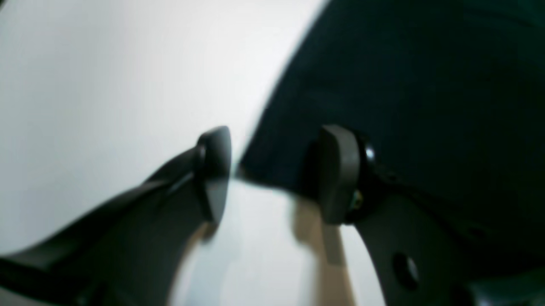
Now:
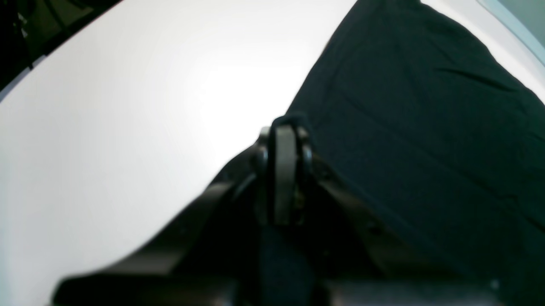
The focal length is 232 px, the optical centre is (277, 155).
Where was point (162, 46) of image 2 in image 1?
out of view
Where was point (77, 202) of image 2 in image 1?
out of view
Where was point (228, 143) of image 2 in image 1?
out of view
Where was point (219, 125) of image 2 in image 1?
out of view
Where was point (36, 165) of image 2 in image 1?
out of view
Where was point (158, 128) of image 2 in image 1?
out of view
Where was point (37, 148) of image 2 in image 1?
out of view
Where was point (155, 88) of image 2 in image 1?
out of view
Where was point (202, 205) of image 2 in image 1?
on the gripper
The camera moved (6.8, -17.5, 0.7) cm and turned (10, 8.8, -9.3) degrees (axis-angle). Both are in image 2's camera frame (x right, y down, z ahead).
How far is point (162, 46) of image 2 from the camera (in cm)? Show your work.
Same point in image 1: out of view, so can't triangulate
Estimated depth ≈ 23.0 cm
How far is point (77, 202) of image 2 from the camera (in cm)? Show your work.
Same point in image 1: out of view, so can't triangulate
Estimated depth ≈ 16.9 cm
